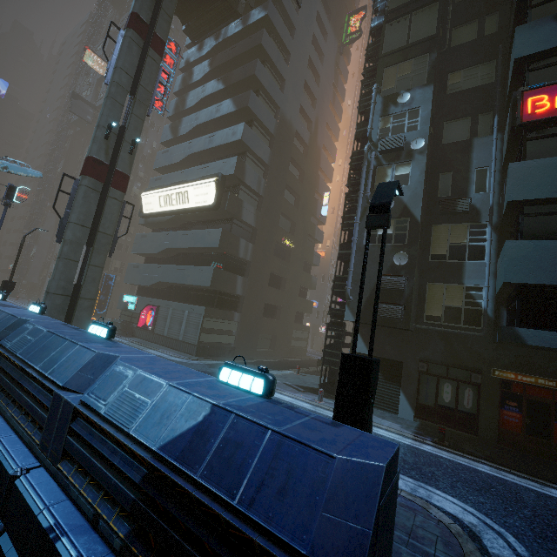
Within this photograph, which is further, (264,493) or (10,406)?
(10,406)

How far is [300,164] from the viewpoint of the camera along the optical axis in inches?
1178

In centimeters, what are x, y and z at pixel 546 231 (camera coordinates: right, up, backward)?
(921, 163, -955)

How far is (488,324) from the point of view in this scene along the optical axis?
12.0 meters

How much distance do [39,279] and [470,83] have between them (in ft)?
198

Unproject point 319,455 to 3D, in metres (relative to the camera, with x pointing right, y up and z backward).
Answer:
(0.49, -2.10, -3.30)

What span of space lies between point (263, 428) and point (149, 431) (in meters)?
1.94

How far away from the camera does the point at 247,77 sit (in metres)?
23.5

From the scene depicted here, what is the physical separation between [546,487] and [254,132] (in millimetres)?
25869

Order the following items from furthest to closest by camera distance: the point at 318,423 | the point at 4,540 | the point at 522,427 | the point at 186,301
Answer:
the point at 186,301
the point at 522,427
the point at 4,540
the point at 318,423

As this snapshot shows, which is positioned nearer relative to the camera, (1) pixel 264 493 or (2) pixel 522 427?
(1) pixel 264 493

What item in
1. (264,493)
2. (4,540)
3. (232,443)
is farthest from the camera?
(4,540)

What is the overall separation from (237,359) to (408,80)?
21.0 meters

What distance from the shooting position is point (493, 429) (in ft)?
36.6

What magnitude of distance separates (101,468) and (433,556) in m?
5.72

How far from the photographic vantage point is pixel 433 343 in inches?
507

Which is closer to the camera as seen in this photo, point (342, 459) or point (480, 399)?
point (342, 459)

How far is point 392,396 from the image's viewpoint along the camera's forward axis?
13.4m

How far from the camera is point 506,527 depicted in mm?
5859

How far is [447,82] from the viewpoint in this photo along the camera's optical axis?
15.3 metres

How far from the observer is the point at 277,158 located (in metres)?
26.3

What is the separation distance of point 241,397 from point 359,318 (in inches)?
103

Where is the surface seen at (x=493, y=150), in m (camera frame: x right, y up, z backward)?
(10.01, 5.99, -13.00)
